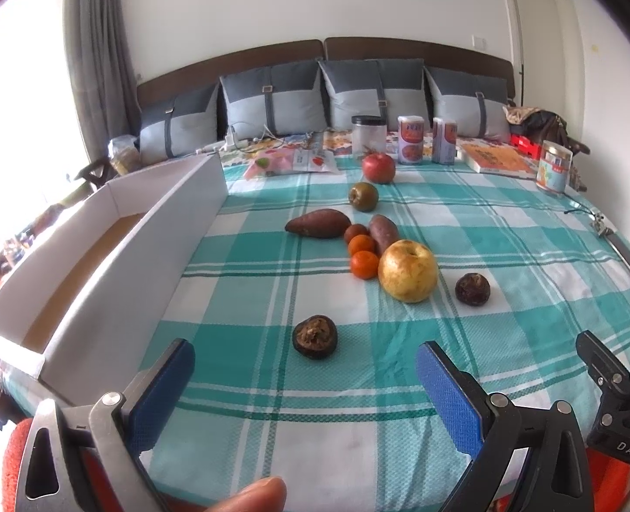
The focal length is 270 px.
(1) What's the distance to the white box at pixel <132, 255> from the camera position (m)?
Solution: 0.224 m.
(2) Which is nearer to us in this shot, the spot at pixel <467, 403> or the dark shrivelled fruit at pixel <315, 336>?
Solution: The spot at pixel <467, 403>, by the look of it.
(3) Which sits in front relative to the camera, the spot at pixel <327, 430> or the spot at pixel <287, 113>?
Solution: The nearer one is the spot at pixel <327, 430>.
